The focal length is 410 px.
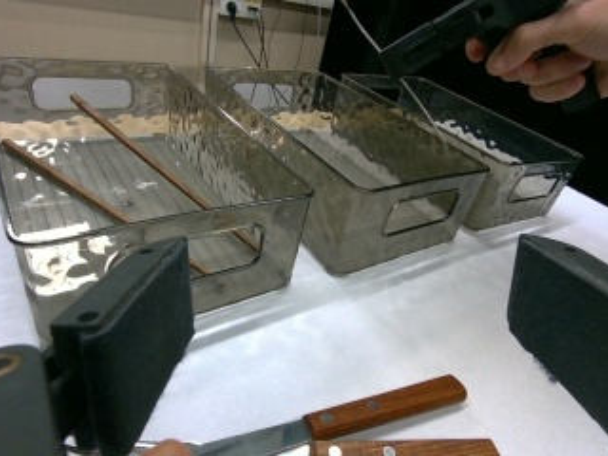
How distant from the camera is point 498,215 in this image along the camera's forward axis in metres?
0.409

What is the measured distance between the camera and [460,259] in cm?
36.4

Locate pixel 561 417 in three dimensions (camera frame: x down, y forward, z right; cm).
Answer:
(11.4, 24.0, 15.5)

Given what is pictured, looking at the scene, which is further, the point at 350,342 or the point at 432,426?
the point at 350,342

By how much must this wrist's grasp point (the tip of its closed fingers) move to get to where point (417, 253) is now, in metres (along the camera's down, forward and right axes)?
(0.015, 0.244, 0.085)

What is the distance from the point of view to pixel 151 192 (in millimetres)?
354

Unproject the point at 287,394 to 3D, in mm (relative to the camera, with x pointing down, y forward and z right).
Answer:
(89, 220, -8)

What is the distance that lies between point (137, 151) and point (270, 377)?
23.6 cm

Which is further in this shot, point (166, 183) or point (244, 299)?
point (166, 183)

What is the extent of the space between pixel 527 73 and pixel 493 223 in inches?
7.16

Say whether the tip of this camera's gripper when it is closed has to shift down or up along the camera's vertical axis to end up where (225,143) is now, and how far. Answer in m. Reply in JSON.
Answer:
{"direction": "up", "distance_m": 0.076}

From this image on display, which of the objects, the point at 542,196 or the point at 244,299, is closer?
the point at 244,299

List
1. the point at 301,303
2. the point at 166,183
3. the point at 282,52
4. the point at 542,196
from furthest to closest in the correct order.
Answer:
1. the point at 282,52
2. the point at 542,196
3. the point at 166,183
4. the point at 301,303

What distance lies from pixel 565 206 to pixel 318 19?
4.544 ft

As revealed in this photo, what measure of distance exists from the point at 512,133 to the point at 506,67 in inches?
10.58

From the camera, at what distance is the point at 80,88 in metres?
0.384

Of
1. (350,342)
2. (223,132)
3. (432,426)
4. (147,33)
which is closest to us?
(432,426)

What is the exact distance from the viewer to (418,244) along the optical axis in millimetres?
348

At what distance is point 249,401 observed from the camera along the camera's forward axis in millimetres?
213

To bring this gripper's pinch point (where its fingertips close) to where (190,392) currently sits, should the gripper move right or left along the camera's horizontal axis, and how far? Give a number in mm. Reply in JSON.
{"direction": "left", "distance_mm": 71}

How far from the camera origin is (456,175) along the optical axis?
320 mm

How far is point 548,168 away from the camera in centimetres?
39.8

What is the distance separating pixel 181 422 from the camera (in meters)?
0.197

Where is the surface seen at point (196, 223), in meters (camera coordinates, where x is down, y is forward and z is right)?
(-0.002, 0.210, -0.054)

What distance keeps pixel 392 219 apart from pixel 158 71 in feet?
0.891

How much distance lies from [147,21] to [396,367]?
1381 mm

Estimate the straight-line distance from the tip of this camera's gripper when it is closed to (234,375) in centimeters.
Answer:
14.2
